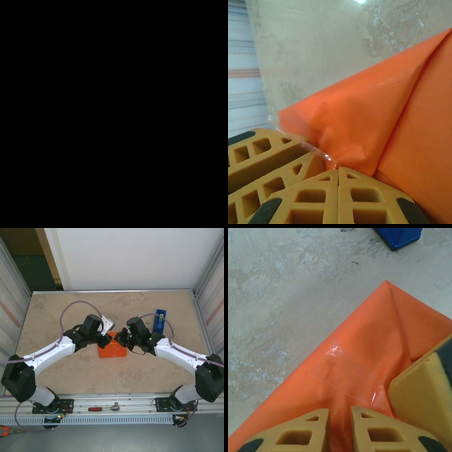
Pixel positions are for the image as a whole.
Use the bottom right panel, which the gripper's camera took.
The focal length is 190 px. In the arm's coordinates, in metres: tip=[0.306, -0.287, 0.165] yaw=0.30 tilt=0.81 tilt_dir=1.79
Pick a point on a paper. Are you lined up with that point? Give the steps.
Paper: at (379, 337)
Where the gripper would land if lowered straight down: (339, 415)
Gap right in the image ≈ 0.022 m
Gap up in the image ≈ 0.041 m
Image right, in the arm's axes = (cos(yaw), sin(yaw)) = (cos(0.30), sin(0.30)) = (0.955, 0.296)
Image up, in the arm's axes = (-sin(yaw), cos(yaw)) = (-0.296, 0.955)
Move = gap right × image right + gap up × image up = 0.022 × (0.955, 0.296) + 0.041 × (-0.296, 0.955) = (0.009, 0.046) m
New position = tip + move = (0.306, -0.287) + (0.009, 0.046) = (0.315, -0.241) m
Distance to move = √(0.009² + 0.046²) = 0.047 m
Lined up (within 0.02 m)? 0.047 ≥ 0.02, so no
